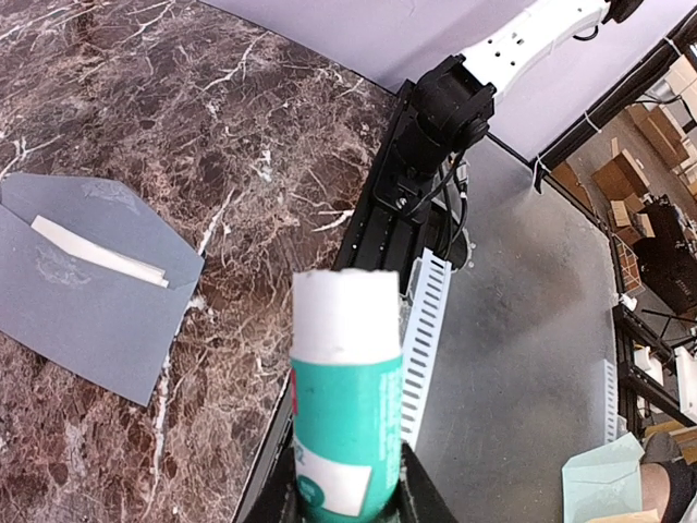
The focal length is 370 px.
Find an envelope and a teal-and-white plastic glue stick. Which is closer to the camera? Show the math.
Envelope: at (98, 320), depth ≈ 23.9 cm
Teal-and-white plastic glue stick: at (346, 351), depth ≈ 6.5 cm
Depths: 6.5 < 23.9
Closer to the camera: teal-and-white plastic glue stick
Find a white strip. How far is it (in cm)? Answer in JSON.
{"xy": [422, 337], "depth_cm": 35.3}
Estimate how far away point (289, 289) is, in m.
0.32
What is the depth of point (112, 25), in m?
0.38
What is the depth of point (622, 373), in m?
0.47
